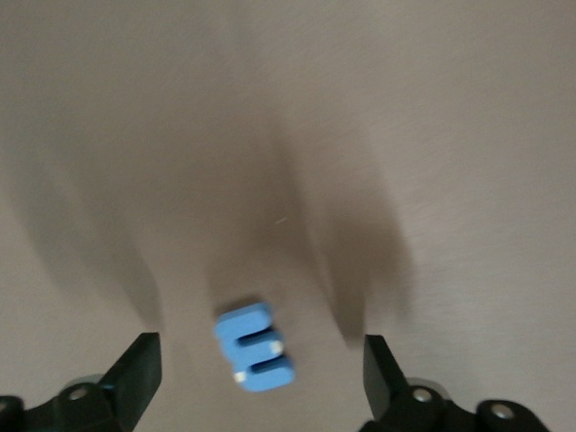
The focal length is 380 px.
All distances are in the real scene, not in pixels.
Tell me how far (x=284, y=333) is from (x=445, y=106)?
0.109 metres

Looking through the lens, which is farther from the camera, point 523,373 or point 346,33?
point 523,373

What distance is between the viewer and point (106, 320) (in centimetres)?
16.5

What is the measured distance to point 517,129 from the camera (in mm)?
134

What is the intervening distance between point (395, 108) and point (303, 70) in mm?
36

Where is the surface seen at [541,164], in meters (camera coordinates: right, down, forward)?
(0.092, -0.019, 0.136)

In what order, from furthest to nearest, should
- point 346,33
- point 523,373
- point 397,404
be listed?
point 523,373, point 346,33, point 397,404

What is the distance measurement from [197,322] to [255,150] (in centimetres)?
7.8

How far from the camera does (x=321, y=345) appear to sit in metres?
0.159

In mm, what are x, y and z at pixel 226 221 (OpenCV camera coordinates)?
(-25, 2, 150)

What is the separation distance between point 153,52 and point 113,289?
98 mm

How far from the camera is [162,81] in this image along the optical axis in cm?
14.1

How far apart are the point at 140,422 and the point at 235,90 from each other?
0.515 ft

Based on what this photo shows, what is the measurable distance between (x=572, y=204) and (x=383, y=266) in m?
0.072

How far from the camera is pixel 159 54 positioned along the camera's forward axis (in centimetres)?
13.8

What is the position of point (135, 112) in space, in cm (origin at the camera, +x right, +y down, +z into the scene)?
(-5.8, -4.0, 14.4)

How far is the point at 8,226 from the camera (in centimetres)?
15.9

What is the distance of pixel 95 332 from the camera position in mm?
167

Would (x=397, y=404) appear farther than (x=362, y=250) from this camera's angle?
No

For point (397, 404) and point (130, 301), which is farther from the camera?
point (130, 301)

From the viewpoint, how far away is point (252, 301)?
6.19 inches

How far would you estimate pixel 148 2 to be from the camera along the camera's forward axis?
0.135 meters

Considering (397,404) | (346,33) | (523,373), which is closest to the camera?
(397,404)
